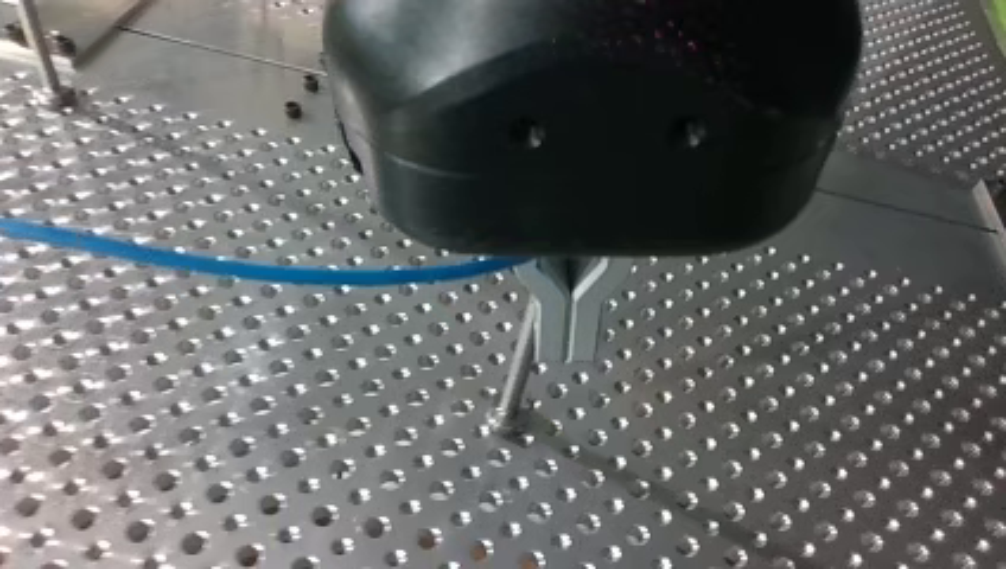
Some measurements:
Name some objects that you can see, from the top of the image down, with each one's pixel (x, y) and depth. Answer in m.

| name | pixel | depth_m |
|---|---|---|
| metal post | [32, 24] | 0.368 |
| small black screw | [65, 46] | 0.423 |
| small black screw | [67, 98] | 0.402 |
| metal post | [506, 418] | 0.306 |

